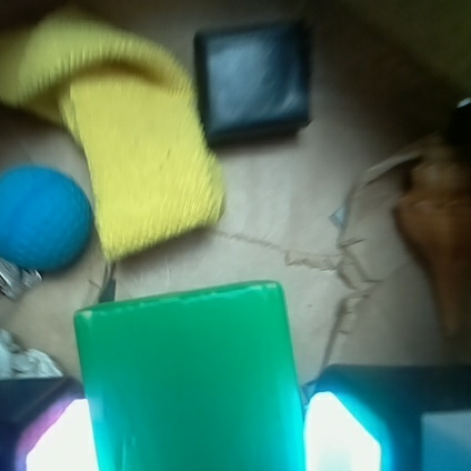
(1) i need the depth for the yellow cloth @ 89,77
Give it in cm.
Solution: 13.9 cm
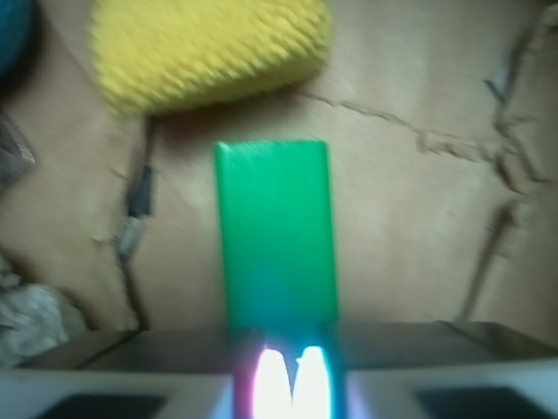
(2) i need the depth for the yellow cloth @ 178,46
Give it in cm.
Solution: 5.9 cm
